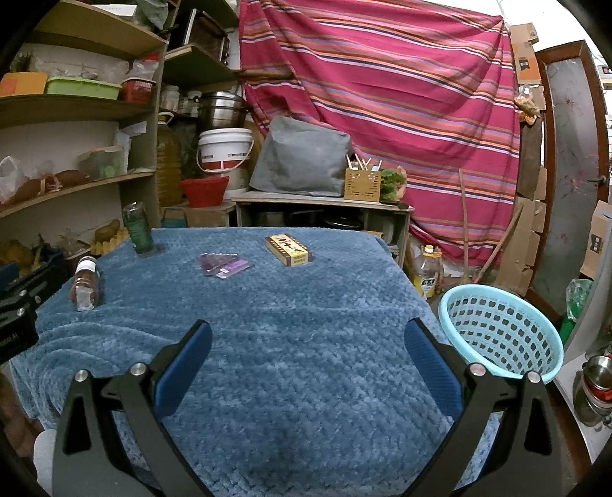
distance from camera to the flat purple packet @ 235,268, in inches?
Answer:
It's 16.5 inches away.
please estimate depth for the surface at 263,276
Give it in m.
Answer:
That's 0.407 meters.
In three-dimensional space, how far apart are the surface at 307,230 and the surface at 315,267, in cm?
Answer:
21.8 centimeters
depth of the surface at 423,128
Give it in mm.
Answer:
Looks like 1110 millimeters.
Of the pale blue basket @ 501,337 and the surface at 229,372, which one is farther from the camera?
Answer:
The pale blue basket @ 501,337 sits farther back.
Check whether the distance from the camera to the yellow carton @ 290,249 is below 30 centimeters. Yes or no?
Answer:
No
